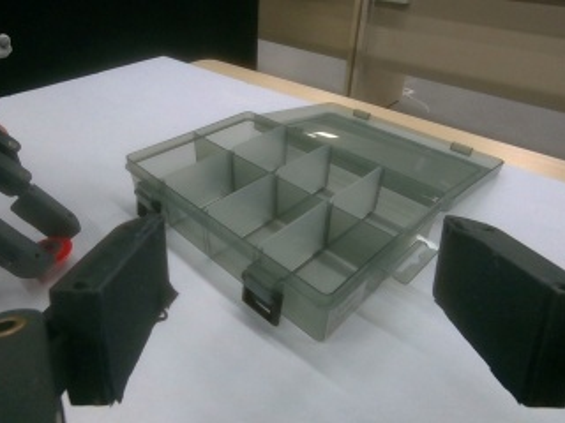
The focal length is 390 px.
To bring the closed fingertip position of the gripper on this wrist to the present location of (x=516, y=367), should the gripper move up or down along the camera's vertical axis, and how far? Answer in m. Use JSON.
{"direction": "down", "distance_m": 0.023}

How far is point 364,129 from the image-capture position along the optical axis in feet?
1.39

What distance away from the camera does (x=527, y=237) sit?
294 mm

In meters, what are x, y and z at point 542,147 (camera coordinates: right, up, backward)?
(1.269, 0.315, -1.912)

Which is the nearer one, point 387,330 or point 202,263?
point 387,330

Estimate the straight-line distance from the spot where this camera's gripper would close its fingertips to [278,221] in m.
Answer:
0.18

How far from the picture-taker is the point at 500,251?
0.255 ft

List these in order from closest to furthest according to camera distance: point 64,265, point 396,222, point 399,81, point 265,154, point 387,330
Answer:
point 387,330 → point 64,265 → point 396,222 → point 265,154 → point 399,81

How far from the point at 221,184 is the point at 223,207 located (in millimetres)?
61

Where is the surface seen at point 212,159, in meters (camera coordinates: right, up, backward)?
(-0.053, 0.040, -0.290)

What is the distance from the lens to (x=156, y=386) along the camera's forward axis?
0.19 meters

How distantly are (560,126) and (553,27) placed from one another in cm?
101.3

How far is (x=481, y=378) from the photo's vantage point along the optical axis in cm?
20.0

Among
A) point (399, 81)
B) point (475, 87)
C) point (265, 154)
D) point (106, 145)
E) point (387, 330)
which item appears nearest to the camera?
point (387, 330)

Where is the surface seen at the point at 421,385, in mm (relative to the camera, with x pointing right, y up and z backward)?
(70, -88, -195)

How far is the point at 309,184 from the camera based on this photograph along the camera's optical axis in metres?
0.32

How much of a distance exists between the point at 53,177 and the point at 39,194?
117 mm

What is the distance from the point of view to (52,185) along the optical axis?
0.33 meters

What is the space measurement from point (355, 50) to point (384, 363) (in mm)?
1750

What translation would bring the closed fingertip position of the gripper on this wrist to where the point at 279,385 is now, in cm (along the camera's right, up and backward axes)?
(-0.6, -8.0, -7.9)

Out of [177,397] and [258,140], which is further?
[258,140]

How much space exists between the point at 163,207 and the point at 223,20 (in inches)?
48.44

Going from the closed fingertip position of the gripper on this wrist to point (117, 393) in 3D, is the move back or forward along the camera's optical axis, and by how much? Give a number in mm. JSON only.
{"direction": "back", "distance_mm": 45}

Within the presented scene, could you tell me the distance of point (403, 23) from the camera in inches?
62.10

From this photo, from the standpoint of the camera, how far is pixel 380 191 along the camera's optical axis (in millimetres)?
295

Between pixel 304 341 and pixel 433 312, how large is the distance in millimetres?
81

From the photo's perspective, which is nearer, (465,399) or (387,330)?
(465,399)
